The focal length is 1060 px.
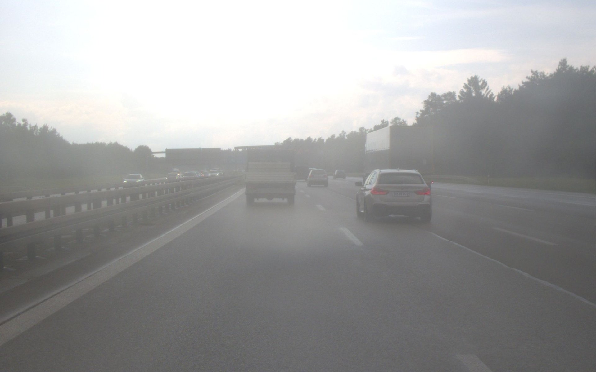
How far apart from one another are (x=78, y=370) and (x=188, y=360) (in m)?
0.95

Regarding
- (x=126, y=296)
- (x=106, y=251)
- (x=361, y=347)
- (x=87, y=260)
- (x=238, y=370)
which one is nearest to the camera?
(x=238, y=370)

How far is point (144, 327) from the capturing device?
33.3 feet

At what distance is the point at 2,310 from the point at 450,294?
17.2 feet

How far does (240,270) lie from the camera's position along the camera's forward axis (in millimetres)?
15793

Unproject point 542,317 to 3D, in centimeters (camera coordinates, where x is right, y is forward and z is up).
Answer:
(253, 1090, -138)

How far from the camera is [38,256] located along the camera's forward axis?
57.1 ft

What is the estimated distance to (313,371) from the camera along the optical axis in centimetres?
799

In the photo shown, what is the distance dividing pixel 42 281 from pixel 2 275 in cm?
91

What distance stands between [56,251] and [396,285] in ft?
24.9

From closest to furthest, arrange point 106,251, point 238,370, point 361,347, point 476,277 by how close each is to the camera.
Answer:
point 238,370, point 361,347, point 476,277, point 106,251

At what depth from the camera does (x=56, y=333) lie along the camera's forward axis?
9797mm

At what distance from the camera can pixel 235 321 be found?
10612 millimetres

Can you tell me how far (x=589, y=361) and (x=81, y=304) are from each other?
5.91 m

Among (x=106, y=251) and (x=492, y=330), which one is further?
(x=106, y=251)

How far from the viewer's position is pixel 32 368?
26.0 ft

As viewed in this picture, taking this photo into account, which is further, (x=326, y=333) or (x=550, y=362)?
(x=326, y=333)

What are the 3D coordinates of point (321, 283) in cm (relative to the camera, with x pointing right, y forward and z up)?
(34, 1422, -135)

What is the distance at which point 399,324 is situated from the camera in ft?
33.6

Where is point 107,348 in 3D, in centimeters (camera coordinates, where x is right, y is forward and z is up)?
(-158, 890, -139)

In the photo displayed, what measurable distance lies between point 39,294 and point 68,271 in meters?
2.81

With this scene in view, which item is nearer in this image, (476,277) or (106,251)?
(476,277)

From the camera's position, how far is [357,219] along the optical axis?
2763 cm
